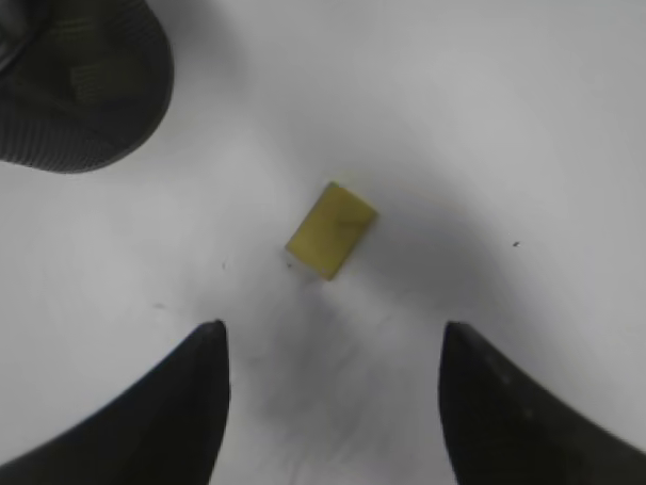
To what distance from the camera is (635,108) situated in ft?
0.721

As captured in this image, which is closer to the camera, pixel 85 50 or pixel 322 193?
pixel 85 50

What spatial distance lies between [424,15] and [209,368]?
0.577 ft

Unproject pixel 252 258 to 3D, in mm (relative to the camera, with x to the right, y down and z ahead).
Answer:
(-29, 6, 211)

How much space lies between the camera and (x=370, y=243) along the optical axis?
214 mm

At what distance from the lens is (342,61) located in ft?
0.700

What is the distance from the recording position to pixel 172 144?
0.209m

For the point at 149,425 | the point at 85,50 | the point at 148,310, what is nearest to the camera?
the point at 149,425

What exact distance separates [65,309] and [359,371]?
0.118 meters

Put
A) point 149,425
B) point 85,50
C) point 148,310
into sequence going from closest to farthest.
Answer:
point 149,425
point 85,50
point 148,310

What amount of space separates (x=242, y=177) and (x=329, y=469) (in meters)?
0.121

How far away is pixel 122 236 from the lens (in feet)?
0.684

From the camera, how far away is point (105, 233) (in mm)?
208

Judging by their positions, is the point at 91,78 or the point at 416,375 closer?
the point at 91,78

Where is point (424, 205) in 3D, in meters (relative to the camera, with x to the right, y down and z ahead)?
(0.042, -0.015, 0.215)

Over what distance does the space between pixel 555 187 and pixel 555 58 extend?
0.054m

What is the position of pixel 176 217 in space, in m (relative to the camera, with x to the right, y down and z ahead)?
(-0.059, -0.010, 0.210)

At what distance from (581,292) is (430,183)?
0.077 m

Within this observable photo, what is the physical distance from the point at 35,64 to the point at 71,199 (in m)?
0.101

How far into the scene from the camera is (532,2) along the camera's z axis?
218 mm

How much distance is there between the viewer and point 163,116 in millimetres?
208

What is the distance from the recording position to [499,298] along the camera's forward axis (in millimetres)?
217
